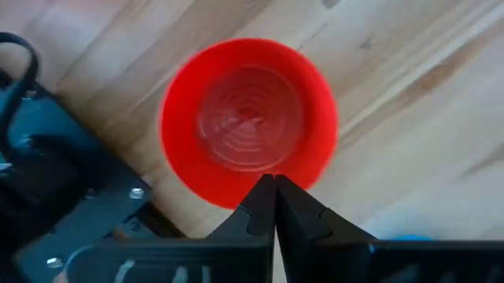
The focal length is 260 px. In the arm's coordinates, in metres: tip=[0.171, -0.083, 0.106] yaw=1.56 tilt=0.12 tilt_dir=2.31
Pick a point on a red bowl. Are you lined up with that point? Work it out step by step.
Red bowl: at (248, 118)
Spot straight below the gripper: (254, 132)
Error right in the picture ≈ -0.005 m
Error up in the picture ≈ 0.012 m
Picture right, in the arm's axes = (cos(yaw), sin(yaw)) = (cos(1.56), sin(1.56)) = (0.011, 1.000)
Picture up, in the arm's axes = (-sin(yaw), cos(yaw)) = (-1.000, 0.011)
Move = error right × picture right + error up × picture up = -0.005 × (0.011, 1.000) + 0.012 × (-1.000, 0.011) = (-0.012, -0.005) m
Target = tip + move = (0.171, -0.083) + (-0.012, -0.005) = (0.159, -0.088) m
Distance to move = √((-0.012)² + (-0.005)²) = 0.013 m
Lined up (within 0.02 m)? 0.013 < 0.02, so yes
